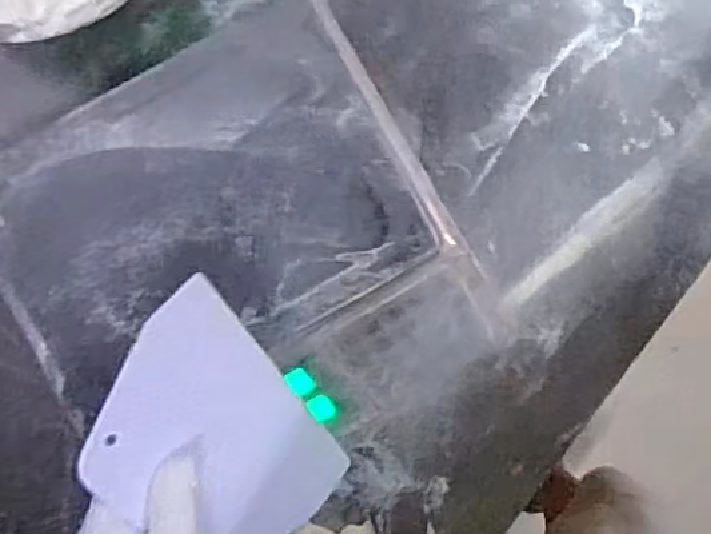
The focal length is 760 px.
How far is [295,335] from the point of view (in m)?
0.593

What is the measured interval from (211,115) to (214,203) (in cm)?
6.5

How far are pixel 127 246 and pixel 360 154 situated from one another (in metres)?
0.188

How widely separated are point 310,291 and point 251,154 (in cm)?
11.1

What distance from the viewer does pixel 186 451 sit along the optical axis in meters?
0.481

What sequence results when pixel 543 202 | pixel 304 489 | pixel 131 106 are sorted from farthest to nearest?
pixel 543 202
pixel 131 106
pixel 304 489

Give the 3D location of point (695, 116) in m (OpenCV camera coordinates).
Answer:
(0.308, -0.137, 0.640)

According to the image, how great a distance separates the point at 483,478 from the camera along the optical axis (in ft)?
2.191

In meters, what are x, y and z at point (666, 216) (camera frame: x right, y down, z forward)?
(0.281, -0.046, 0.643)

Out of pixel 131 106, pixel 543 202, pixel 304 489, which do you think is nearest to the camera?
pixel 304 489

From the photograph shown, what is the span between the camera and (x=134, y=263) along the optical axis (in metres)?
0.609

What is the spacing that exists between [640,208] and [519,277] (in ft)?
0.417

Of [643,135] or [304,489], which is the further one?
[643,135]

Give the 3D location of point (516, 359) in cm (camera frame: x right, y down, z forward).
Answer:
(14.6, 8.3, 66.1)

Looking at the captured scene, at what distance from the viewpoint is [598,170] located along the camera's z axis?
0.659 metres

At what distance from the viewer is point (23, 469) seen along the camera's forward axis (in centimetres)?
75.4

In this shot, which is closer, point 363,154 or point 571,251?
point 363,154

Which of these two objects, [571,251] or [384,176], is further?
[571,251]

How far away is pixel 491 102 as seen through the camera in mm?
674

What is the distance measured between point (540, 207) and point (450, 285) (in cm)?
13.3

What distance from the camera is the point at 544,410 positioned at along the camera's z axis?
0.660m

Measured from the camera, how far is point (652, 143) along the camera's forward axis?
2.130 ft

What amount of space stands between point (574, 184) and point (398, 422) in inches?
10.49
